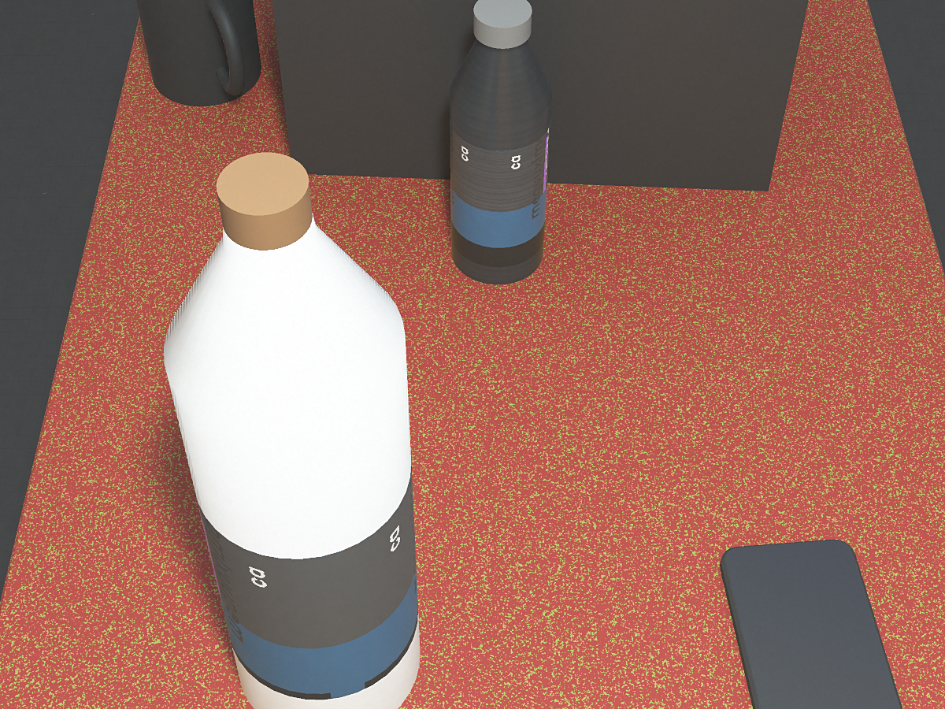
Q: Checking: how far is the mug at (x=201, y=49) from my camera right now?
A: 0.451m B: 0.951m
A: B
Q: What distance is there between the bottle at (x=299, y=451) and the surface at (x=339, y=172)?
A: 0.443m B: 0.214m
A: A
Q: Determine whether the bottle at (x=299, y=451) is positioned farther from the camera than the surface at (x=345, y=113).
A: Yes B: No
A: B
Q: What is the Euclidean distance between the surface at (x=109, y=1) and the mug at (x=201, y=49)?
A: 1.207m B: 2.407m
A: A
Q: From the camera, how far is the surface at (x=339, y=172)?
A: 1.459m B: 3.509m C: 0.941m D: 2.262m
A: C
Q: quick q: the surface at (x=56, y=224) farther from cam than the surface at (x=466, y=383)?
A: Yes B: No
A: A
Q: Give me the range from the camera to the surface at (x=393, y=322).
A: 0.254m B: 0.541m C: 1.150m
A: B
